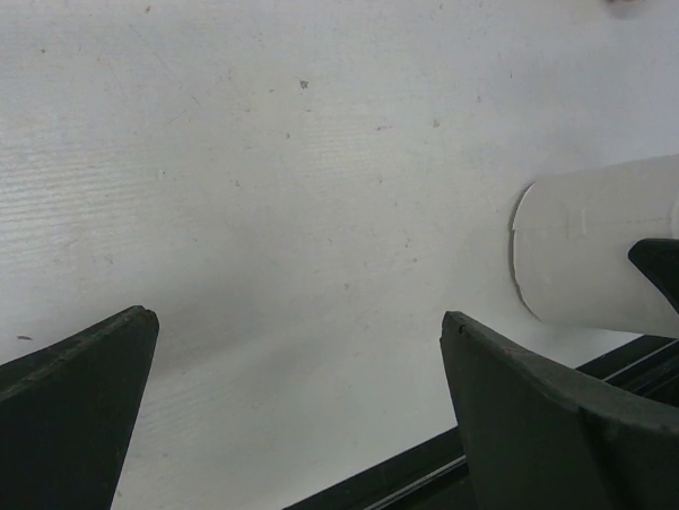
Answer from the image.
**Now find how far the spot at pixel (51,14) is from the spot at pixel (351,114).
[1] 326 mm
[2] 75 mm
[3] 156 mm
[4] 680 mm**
3

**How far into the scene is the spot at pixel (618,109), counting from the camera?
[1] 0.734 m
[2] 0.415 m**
2

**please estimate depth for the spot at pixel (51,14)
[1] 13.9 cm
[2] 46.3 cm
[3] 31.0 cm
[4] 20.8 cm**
4

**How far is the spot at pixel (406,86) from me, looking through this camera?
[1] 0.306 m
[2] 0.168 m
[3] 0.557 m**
1

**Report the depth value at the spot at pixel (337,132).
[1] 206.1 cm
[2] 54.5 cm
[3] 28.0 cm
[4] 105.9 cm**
3

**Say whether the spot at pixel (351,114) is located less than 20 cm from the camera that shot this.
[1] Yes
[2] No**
2

